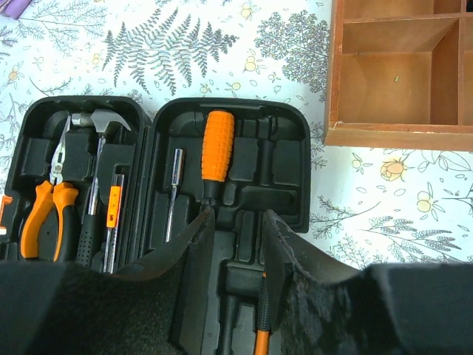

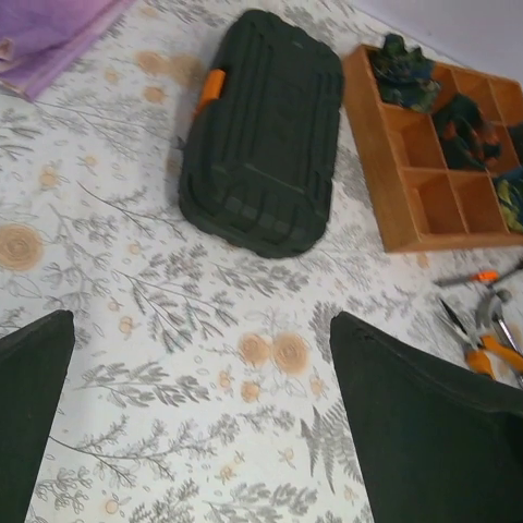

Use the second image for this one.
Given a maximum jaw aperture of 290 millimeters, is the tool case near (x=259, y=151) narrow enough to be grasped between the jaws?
Yes
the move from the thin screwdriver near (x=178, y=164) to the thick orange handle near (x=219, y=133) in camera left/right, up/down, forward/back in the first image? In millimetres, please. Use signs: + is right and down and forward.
+37, -26, -10
